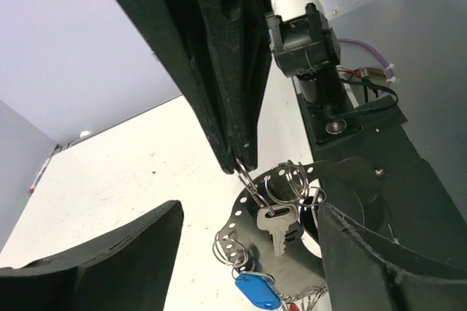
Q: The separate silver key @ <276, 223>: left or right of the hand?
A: right
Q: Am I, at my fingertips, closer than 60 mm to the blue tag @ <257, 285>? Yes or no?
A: no
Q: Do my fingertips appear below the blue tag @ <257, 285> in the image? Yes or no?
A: no
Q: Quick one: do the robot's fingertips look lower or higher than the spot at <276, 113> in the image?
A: lower
